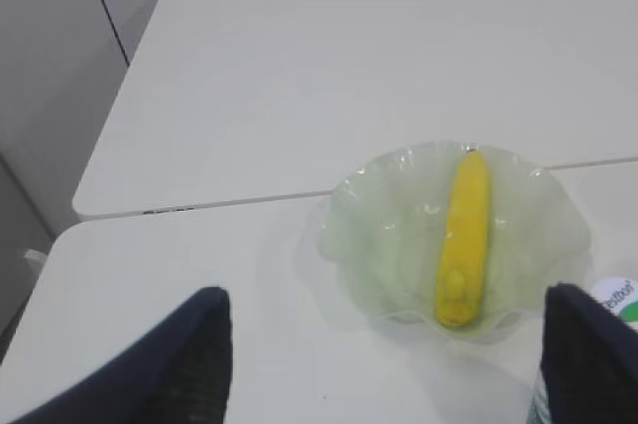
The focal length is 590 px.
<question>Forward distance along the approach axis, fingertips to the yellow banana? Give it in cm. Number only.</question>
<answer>34.1</answer>
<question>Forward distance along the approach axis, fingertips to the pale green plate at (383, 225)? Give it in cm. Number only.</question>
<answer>40.0</answer>
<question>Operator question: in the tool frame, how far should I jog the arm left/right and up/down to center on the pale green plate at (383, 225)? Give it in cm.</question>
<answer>right: 0.3 / down: 17.1</answer>
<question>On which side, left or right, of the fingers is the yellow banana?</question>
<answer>right</answer>
